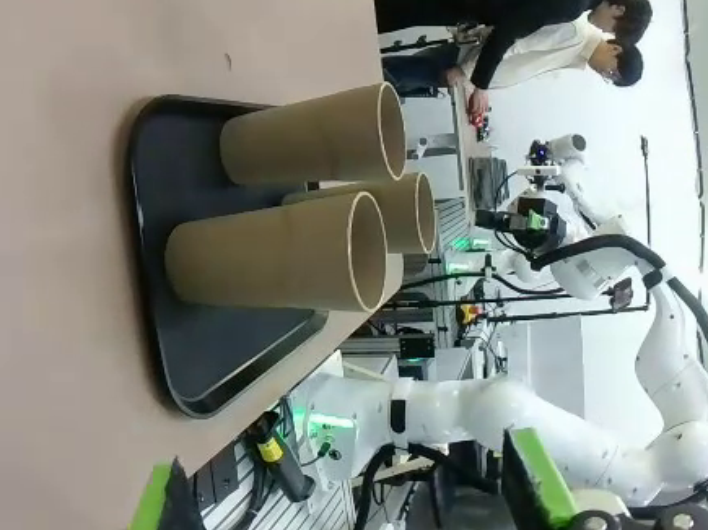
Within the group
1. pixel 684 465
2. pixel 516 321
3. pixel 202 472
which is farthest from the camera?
pixel 516 321

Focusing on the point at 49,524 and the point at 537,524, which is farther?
the point at 49,524

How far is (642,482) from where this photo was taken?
0.847 meters

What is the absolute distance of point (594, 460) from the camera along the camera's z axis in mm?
851

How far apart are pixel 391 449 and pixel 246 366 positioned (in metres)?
0.561

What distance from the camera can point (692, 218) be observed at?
338.5 cm

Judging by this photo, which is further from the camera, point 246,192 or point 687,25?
point 687,25

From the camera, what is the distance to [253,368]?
549 mm

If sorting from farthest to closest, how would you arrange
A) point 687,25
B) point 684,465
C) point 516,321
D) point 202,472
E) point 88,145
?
point 687,25 > point 516,321 > point 684,465 > point 202,472 > point 88,145

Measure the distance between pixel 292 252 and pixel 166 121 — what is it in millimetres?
150

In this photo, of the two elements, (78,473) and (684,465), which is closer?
(78,473)

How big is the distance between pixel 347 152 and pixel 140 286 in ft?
0.664

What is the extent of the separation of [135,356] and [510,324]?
2.382 meters

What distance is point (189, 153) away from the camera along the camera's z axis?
0.467 meters

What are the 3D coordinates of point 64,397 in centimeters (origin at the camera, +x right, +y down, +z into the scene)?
(-18.4, 8.6, 33.8)

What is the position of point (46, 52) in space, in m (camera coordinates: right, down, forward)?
(-0.194, -0.131, 0.318)

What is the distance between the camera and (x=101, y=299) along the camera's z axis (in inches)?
14.80

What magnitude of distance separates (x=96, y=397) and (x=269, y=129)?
0.270m

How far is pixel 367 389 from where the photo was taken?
99.3cm

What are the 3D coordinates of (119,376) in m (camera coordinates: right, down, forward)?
(-0.165, 0.080, 0.388)

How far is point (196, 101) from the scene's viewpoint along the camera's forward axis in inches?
18.21

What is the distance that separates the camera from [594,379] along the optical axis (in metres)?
3.308

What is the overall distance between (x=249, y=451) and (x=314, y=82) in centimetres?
52.4
